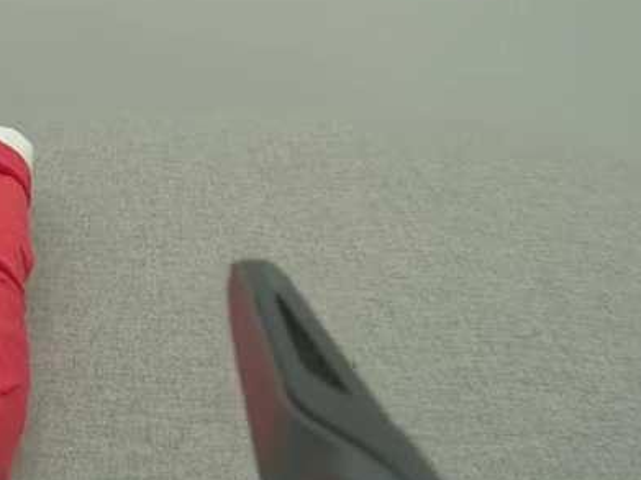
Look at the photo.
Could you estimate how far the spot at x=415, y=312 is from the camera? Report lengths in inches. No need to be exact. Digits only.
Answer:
13
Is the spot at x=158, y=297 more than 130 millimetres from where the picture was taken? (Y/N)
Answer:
Y
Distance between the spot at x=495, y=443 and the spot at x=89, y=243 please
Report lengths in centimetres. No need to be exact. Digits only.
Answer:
16
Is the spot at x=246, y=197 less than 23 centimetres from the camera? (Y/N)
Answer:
N
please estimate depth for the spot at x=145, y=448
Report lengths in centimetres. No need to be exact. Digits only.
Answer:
25
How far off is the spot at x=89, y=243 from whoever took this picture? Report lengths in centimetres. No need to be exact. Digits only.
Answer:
33
